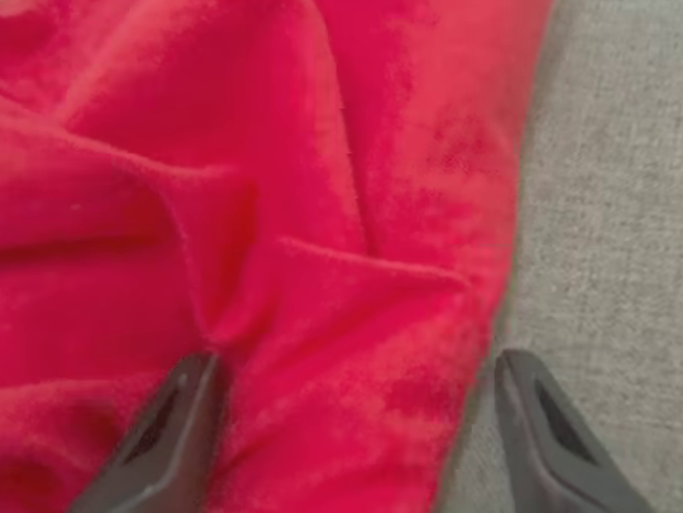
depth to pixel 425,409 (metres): 0.085
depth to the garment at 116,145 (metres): 0.096
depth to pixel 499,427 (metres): 0.090
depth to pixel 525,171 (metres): 0.116
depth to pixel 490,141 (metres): 0.101
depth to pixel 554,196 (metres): 0.111
